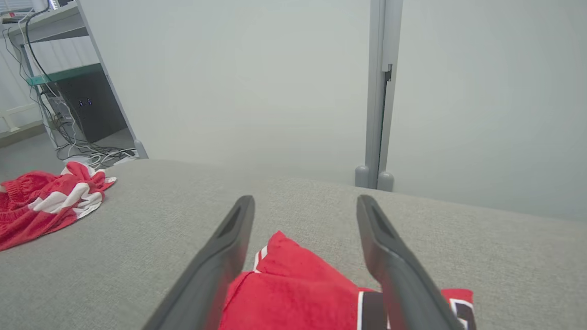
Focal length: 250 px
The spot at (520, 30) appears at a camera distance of 0.421 metres.
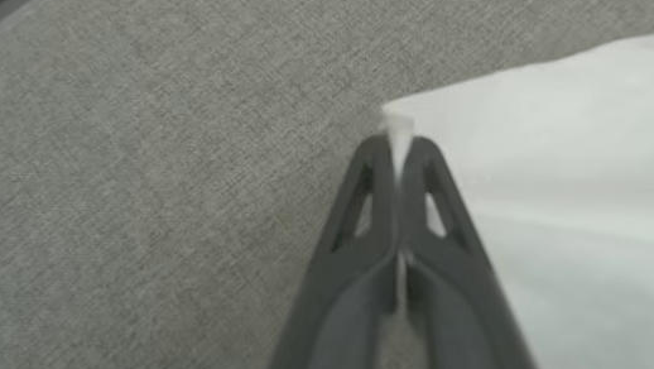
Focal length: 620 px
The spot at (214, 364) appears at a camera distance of 0.153 metres.
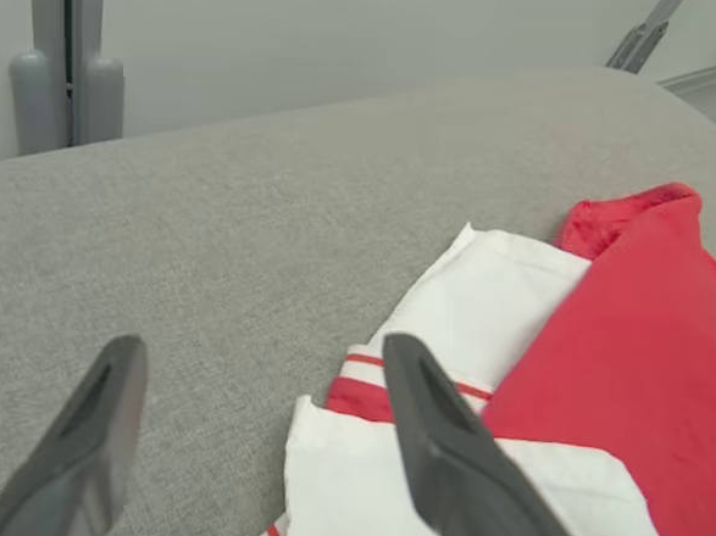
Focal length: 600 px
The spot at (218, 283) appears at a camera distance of 0.265 metres.
